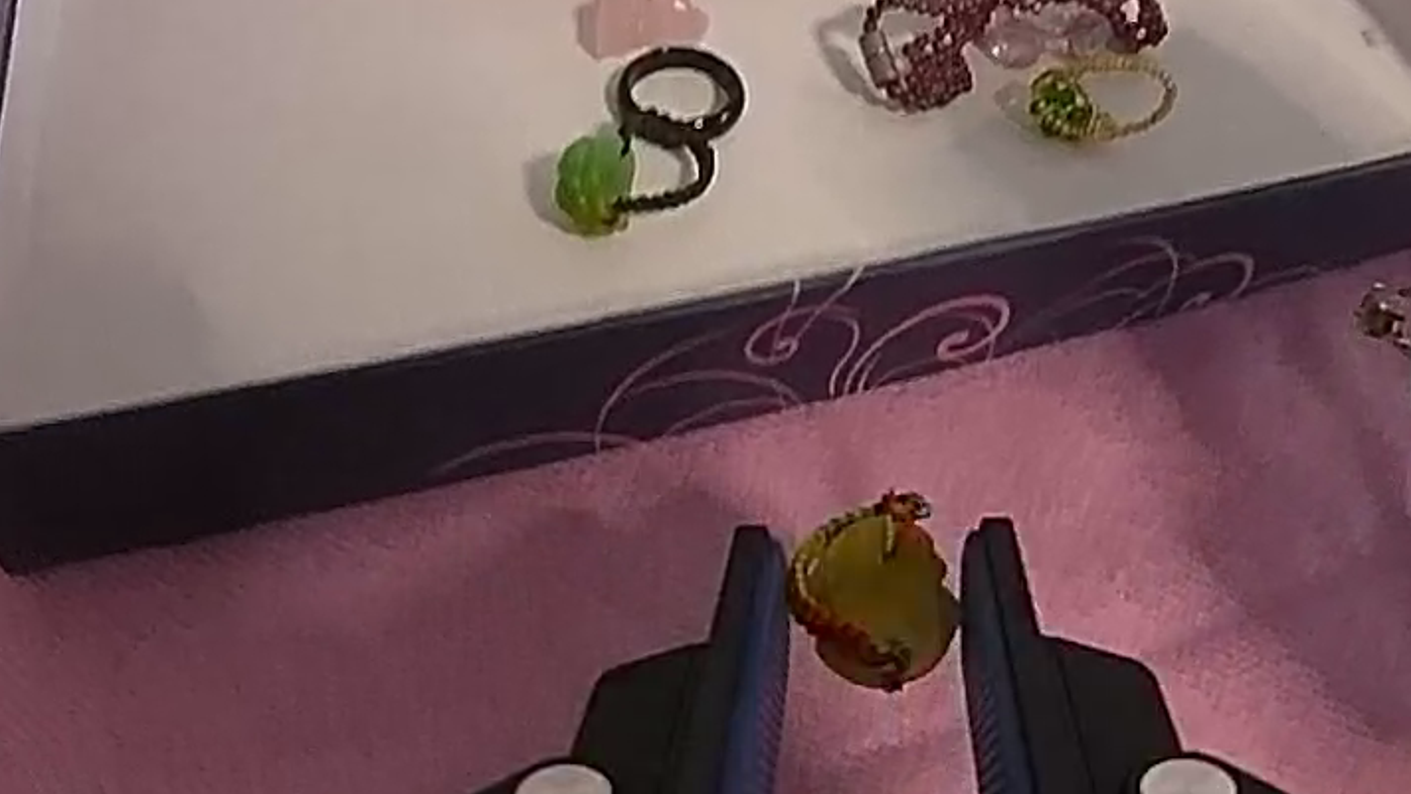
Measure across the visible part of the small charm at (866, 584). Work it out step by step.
Actual size ≈ 1.9 cm
Edges: (848, 514), (895, 690)
Size in the image = √((895 - 848)² + (690 - 514)²) = 182 px
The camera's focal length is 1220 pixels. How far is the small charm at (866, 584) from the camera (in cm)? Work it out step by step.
Depth = focal length · actual size / size in the image = 1220 · 1.9 / 182 = 12.7 cm
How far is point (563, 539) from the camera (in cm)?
15.6
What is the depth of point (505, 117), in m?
0.202
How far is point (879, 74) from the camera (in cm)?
21.6
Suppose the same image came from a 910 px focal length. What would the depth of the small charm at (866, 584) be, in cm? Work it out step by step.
Depth = focal length · actual size / size in the image = 910 · 1.9 / 182 = 9.5 cm
